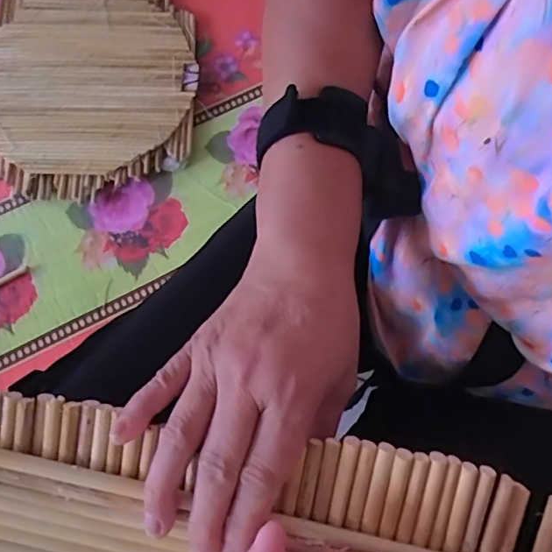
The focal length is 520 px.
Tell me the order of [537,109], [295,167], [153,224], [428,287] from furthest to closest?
[153,224], [428,287], [295,167], [537,109]

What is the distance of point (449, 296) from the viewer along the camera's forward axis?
32.6 cm

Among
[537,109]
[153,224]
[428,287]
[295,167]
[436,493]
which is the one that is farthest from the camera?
[153,224]

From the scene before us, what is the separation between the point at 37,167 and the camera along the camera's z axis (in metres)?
0.76

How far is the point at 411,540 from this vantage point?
0.796ft

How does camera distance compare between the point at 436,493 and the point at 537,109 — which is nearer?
the point at 537,109

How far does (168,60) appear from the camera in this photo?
80.6 cm

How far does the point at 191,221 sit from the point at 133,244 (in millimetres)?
91

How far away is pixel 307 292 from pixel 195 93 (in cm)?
61.6

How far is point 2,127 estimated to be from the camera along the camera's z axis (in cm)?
77.1

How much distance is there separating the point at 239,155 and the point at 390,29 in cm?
50.1

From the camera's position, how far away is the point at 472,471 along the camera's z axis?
0.23m

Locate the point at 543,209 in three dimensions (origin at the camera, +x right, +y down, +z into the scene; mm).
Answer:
(109, -27, 212)

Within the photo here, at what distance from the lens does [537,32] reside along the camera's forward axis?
7.19 inches

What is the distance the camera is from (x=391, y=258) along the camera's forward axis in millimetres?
361

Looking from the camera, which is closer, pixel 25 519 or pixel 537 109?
pixel 537 109

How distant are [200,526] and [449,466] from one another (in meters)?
0.11

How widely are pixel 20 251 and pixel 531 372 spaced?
701 millimetres

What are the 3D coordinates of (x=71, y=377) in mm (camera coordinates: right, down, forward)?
(-129, 64, 334)

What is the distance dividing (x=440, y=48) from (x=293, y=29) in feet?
0.36

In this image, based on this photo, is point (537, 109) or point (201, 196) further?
point (201, 196)

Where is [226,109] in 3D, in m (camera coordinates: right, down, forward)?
(-0.076, -0.258, 0.809)

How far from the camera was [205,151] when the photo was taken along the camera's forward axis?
2.581 feet
